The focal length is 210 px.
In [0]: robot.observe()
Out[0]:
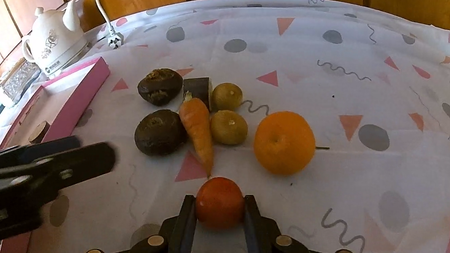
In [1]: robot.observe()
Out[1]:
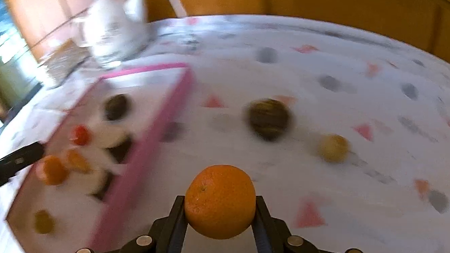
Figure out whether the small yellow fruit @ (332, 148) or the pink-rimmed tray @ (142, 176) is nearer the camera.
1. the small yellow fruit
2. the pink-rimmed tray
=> 1
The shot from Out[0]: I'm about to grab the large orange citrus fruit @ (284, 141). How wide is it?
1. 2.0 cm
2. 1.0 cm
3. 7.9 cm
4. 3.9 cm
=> 4
